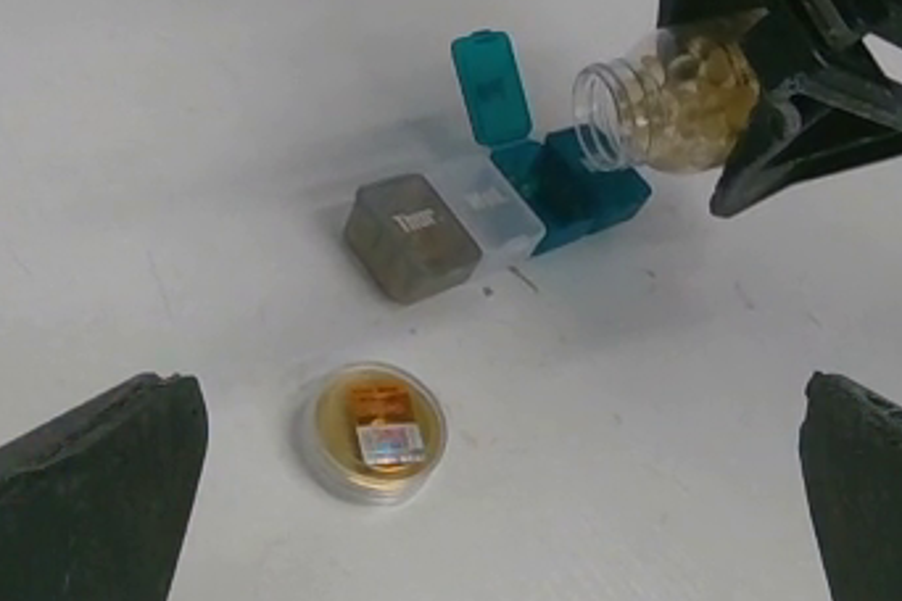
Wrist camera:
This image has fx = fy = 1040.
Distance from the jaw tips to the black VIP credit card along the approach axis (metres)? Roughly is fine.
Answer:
No black VIP credit card in view
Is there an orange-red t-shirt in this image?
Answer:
Nope
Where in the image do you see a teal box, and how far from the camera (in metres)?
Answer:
(573,191), 0.37 m
